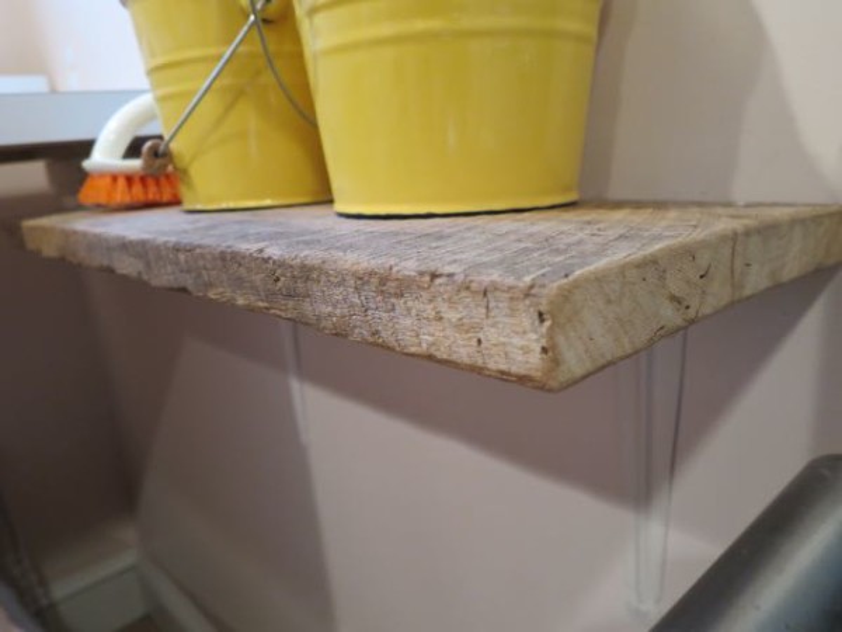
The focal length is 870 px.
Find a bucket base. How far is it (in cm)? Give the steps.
Pixel: (451, 209)
Edges: (338, 212), (577, 201)
Size in pixels = √((577 − 338)² + (212 − 201)²) = 239 px
Physical size ≈ 12.6 cm
Distance from the camera = focal length × physical size ÷ size in pixels = 870 × 12.6 ÷ 239 = 45.9 cm
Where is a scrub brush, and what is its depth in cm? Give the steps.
Pixel: (127, 172)
Edges: (127, 208), (129, 101)
Size in pixels = √((129 − 127)² + (208 − 101)²) = 107 px
Physical size ≈ 7.9 cm
Distance from the camera = focal length × physical size ÷ size in pixels = 870 × 7.9 ÷ 107 = 64.2 cm
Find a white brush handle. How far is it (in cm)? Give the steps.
Pixel: (121, 136)
Edges: (98, 172), (149, 94)
Size in pixels = √((149 − 98)² + (172 − 94)²) = 93 px
Physical size ≈ 6.8 cm
Distance from the camera = focal length × physical size ÷ size in pixels = 870 × 6.8 ÷ 93 = 63.6 cm
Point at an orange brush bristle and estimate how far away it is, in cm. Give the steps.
Pixel: (129, 190)
Edges: (79, 191), (177, 190)
Size in pixels = √((177 − 79)² + (191 − 190)²) = 98 px
Physical size ≈ 7.3 cm
Distance from the camera = focal length × physical size ÷ size in pixels = 870 × 7.3 ÷ 98 = 64.8 cm
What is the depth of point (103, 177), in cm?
65.1
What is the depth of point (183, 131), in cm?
55.8
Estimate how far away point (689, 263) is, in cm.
36.2
